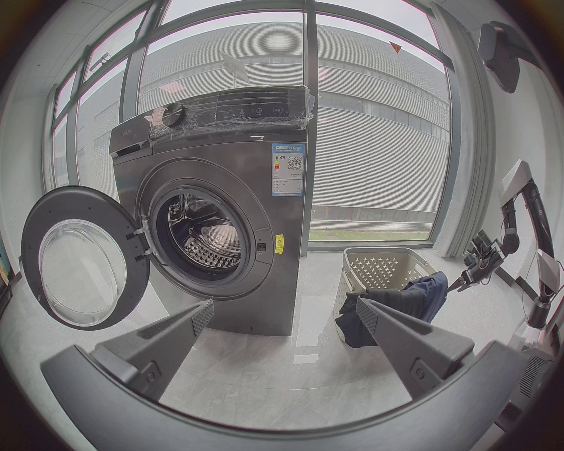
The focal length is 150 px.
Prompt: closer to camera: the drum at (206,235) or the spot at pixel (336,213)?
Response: I'd say the drum at (206,235).

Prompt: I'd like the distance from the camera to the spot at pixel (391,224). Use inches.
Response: Estimated at 47.8 in.

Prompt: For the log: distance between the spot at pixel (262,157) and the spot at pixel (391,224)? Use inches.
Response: It comes to 55.0 in.

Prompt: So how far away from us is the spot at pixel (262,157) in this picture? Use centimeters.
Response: Roughly 29.6 cm from the viewpoint.

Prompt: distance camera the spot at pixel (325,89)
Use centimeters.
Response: It's about 80.6 cm away.

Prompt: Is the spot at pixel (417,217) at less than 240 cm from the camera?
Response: yes

